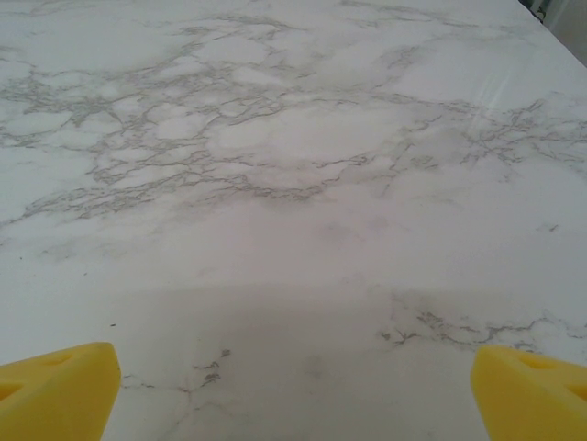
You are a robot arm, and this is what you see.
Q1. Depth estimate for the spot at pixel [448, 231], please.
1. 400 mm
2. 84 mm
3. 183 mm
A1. 3

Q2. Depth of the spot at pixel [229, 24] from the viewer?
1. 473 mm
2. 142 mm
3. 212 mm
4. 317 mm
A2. 4

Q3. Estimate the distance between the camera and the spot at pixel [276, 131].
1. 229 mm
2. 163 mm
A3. 1

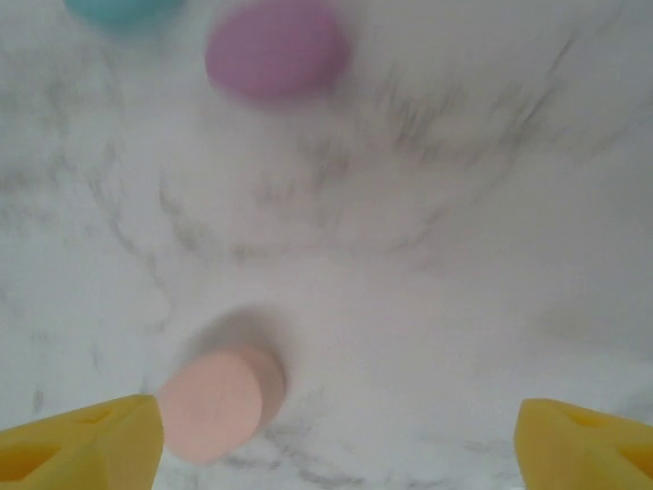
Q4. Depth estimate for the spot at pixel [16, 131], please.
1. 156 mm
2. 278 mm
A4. 2

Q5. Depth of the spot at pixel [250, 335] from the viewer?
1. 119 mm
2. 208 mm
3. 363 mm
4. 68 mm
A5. 2

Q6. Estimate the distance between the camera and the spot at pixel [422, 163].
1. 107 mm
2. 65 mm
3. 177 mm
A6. 3

